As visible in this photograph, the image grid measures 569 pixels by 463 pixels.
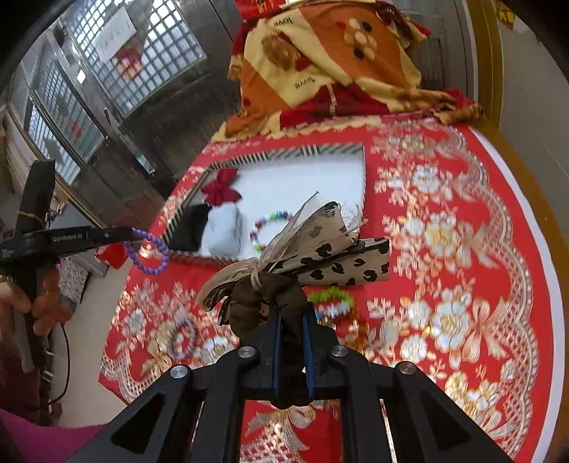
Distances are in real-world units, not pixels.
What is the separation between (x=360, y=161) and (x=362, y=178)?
45 millimetres

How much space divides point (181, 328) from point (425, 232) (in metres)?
0.354

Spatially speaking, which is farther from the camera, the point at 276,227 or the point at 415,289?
the point at 276,227

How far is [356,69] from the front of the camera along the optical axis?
39.5cm

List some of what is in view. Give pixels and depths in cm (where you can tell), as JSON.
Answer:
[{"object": "green bead bracelet", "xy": [332, 298]}, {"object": "brown scrunchie", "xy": [263, 300], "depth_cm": 11.7}]

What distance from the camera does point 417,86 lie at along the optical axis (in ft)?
1.373

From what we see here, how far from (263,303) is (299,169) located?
0.313 meters

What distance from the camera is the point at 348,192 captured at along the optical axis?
0.306 meters

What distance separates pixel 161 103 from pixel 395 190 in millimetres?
1044

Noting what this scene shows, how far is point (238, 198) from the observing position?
0.378 metres

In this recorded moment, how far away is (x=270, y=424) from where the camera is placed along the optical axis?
17.5cm

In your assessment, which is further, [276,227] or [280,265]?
[276,227]

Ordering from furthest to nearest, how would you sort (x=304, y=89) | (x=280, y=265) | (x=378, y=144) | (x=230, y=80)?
(x=230, y=80), (x=304, y=89), (x=378, y=144), (x=280, y=265)

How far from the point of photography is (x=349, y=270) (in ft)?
0.402

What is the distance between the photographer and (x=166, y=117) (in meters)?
0.794

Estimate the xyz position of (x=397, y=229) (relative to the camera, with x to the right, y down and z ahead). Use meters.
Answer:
(0.139, -0.029, 0.251)

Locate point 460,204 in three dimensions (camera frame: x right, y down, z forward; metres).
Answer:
(0.244, -0.068, 0.232)

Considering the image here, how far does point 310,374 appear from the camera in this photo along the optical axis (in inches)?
2.80
